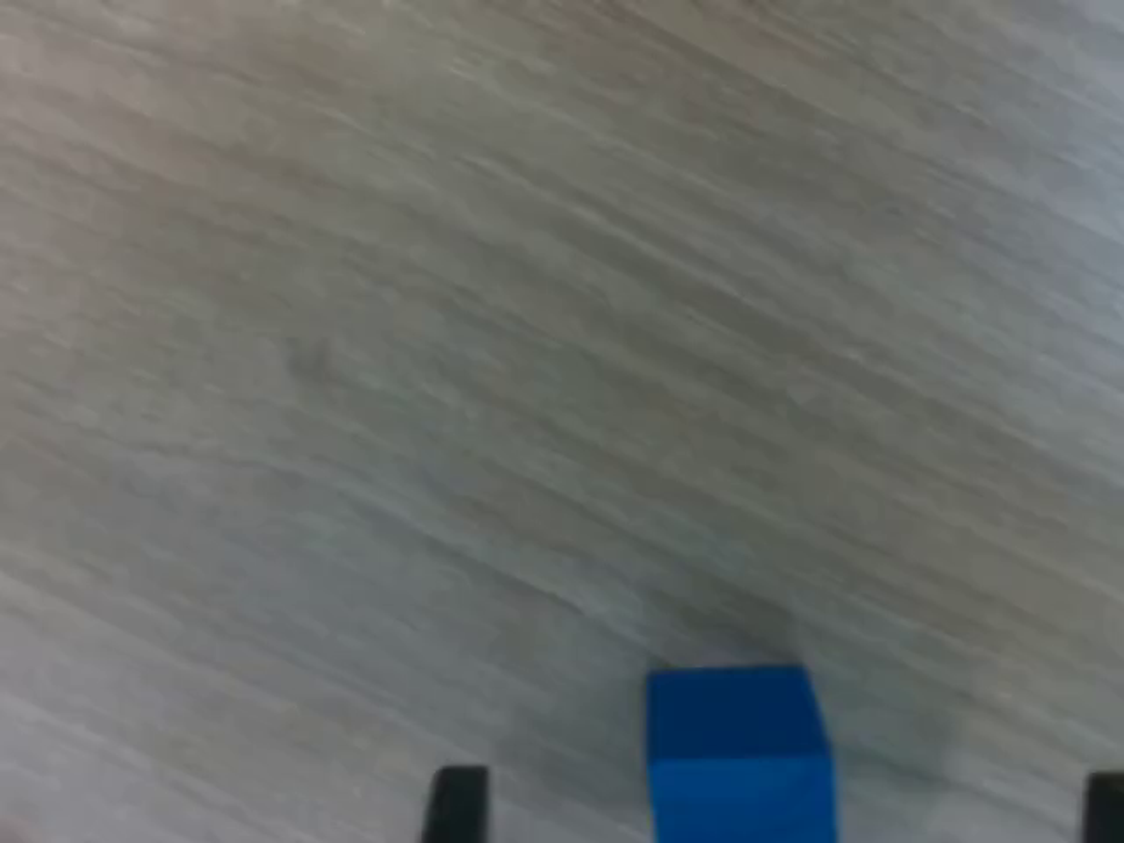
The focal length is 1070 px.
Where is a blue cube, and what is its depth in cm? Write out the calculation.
Pixel: (740, 750)
Edge pixels: (648, 754), (829, 754)
Span in pixels = 829 − 648 = 181 px
Real span ≈ 2.5 cm
Distance = focal length × real span ÷ span in pixels = 1070 × 2.5 ÷ 181 = 14.8 cm
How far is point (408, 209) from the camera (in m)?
0.15
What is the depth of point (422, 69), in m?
0.15
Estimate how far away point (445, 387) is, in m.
0.16
